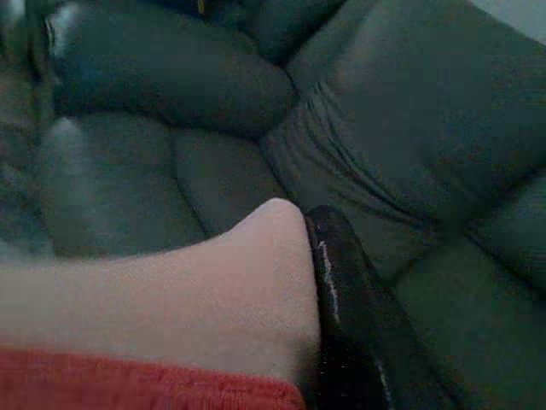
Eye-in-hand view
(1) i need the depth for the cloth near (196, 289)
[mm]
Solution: 60
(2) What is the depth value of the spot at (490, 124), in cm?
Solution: 67
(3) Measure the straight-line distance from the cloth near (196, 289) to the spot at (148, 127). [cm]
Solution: 71
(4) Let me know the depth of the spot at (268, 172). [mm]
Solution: 859
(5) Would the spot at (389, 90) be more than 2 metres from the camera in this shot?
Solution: no
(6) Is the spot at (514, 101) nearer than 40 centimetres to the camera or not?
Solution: no
